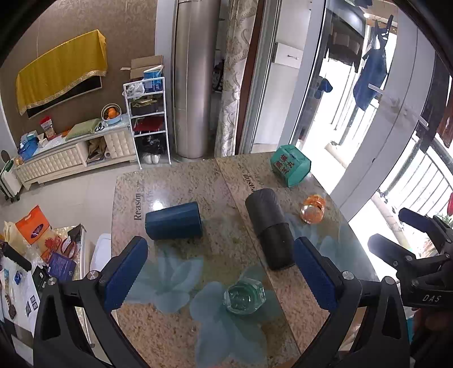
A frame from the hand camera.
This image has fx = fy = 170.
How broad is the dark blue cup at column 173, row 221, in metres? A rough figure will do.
0.07 metres.

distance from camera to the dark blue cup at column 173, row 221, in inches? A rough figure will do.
12 inches.

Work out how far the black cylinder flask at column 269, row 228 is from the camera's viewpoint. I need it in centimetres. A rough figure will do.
32 centimetres.

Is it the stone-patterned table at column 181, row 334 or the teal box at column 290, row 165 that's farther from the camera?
The teal box.

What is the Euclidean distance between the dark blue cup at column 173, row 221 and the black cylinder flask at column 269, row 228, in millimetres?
184 millimetres.

